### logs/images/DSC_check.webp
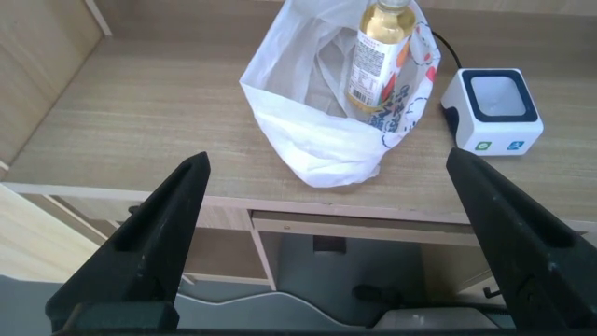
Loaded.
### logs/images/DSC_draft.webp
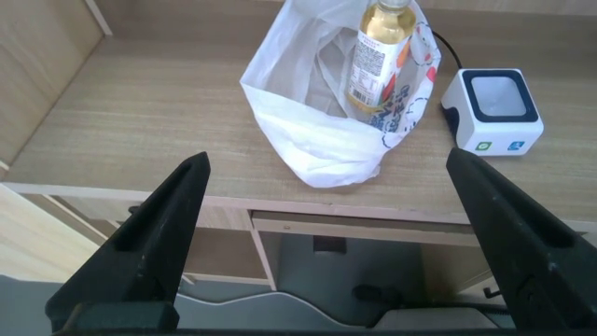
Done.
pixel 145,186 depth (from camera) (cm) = 40.1
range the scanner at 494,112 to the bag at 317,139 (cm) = 24.6
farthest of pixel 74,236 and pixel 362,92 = pixel 74,236
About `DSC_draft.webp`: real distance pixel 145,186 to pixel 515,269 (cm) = 40.9
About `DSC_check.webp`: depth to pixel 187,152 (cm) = 43.0
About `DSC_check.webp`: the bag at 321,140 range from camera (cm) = 36.4
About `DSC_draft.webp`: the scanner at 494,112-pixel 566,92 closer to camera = scanner at 494,112
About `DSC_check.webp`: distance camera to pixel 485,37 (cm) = 59.7
